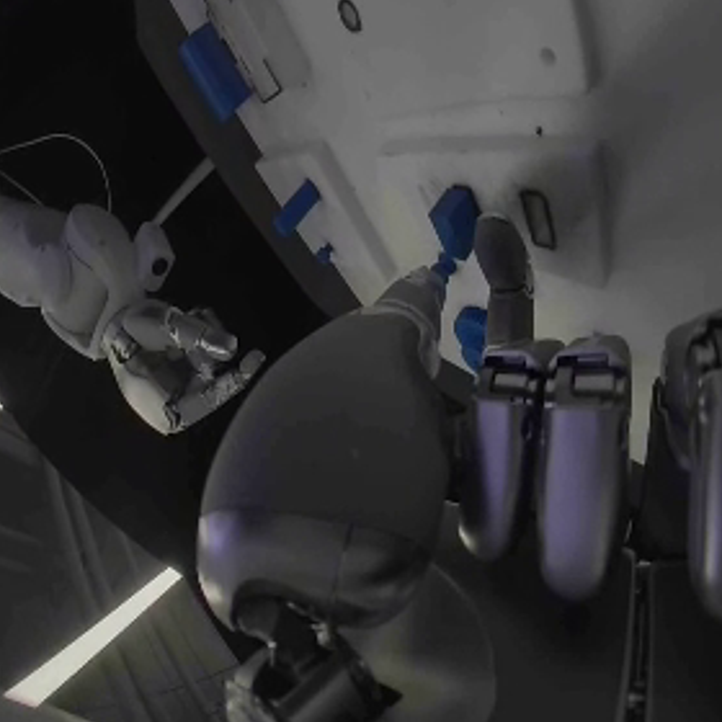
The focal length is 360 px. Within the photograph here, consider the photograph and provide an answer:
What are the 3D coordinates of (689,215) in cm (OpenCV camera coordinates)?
(9.9, -3.4, 7.1)

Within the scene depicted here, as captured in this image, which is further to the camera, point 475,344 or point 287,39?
point 475,344

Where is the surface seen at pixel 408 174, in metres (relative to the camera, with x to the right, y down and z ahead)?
(0.022, -0.075, 0.165)

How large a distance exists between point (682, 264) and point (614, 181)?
1.39 inches

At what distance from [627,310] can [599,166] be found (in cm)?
6.4

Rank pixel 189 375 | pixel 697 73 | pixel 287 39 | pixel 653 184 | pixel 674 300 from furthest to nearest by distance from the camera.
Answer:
pixel 189 375
pixel 287 39
pixel 674 300
pixel 653 184
pixel 697 73

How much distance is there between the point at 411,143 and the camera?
155 millimetres

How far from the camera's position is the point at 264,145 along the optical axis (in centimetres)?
32.4

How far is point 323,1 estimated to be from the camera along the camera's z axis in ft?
0.395

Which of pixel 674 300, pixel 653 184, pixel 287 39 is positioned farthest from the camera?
pixel 287 39

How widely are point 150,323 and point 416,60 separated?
30.9cm

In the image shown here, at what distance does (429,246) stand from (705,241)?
16.6cm

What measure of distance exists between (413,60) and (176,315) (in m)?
0.285

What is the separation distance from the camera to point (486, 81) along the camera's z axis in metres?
0.092

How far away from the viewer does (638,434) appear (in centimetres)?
17.7

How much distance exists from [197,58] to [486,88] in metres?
0.235

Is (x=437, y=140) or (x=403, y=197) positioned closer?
(x=437, y=140)

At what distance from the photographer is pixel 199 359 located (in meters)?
0.329

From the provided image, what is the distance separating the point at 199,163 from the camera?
1.312 meters

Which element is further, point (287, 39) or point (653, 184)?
point (287, 39)

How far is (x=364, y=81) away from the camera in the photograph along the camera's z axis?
0.139m

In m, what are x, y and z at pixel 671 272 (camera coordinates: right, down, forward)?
(0.109, -0.023, 0.090)

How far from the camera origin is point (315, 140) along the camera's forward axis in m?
0.235
